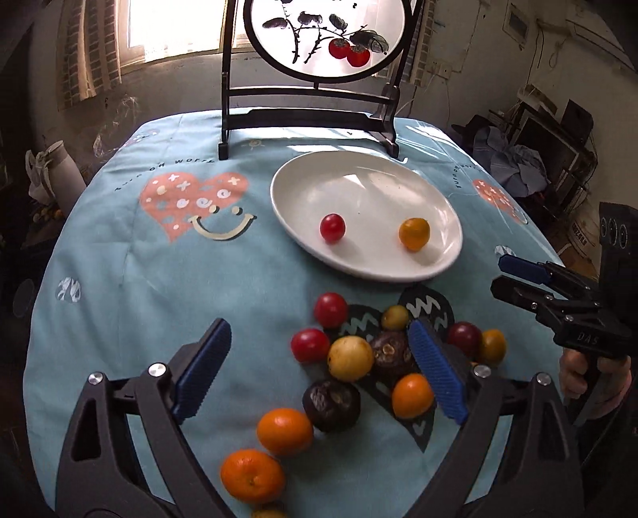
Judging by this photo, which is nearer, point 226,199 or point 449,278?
point 449,278

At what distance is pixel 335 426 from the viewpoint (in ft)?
0.453

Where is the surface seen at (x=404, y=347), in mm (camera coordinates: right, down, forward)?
(73, 81, 189)

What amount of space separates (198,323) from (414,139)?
24.46 inches

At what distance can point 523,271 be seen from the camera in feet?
0.581

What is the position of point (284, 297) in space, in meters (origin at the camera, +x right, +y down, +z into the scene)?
(-0.032, 0.042, 0.226)

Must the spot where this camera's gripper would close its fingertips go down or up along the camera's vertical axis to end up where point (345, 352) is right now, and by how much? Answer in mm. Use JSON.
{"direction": "down", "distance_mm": 39}

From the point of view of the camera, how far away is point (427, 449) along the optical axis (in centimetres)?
14.4

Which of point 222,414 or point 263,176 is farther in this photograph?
point 263,176

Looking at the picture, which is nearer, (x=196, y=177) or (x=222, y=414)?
(x=222, y=414)

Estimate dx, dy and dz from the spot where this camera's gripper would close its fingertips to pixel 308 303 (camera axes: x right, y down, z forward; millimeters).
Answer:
(-10, 13, 95)

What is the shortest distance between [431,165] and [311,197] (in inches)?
12.25

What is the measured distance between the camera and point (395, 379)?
0.615 feet

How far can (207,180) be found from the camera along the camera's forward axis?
12.48 inches

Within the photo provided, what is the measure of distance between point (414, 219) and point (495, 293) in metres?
0.144

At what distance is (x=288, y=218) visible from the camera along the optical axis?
27.7 centimetres

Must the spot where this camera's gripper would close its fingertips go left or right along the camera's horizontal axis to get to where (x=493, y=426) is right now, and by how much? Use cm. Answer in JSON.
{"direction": "right", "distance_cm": 4.9}

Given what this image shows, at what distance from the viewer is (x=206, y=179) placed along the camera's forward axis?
1.041 ft

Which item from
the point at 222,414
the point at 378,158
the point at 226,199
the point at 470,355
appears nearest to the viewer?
the point at 222,414

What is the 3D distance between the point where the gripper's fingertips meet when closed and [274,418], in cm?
8.1

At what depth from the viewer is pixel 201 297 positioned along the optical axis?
20.8 cm

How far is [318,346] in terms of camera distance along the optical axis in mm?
180

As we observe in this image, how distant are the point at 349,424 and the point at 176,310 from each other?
17.5 centimetres

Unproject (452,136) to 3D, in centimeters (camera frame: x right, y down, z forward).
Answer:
(77.7, -67.9, 115.8)

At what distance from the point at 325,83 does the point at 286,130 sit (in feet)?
0.446

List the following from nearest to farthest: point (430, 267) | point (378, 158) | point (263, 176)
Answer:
point (430, 267) → point (263, 176) → point (378, 158)

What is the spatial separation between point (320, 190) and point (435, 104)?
46.69 inches
